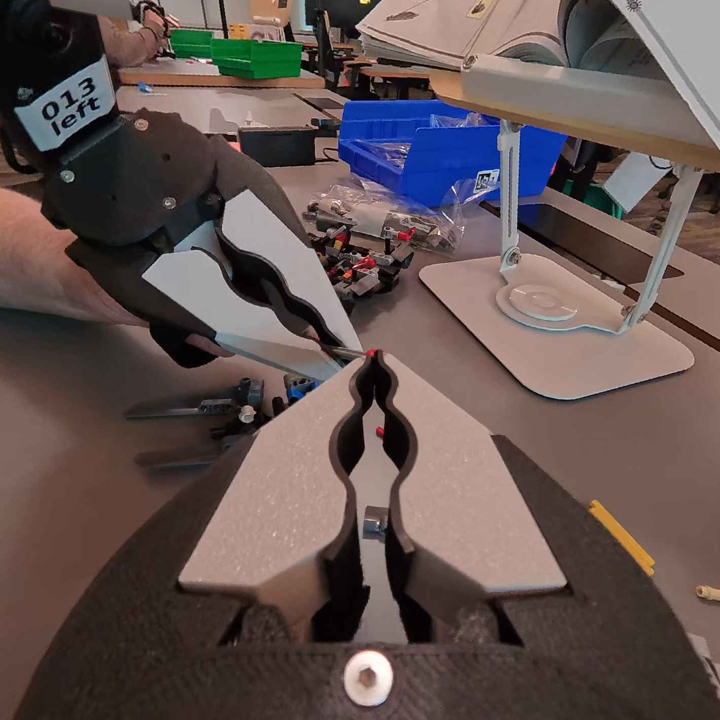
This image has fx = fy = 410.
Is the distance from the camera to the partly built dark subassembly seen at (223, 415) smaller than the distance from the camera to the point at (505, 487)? no
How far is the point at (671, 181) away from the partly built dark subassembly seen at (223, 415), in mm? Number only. 4506
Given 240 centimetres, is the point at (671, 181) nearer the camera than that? no
